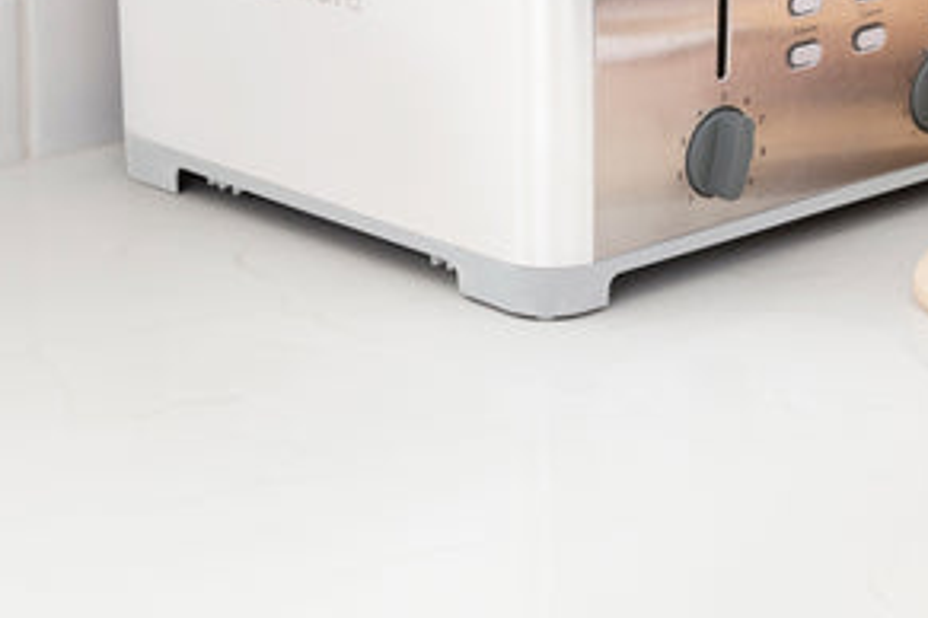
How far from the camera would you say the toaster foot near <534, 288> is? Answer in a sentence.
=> Along the camera's viewing axis, the toaster foot near <534, 288> is 146 cm out.
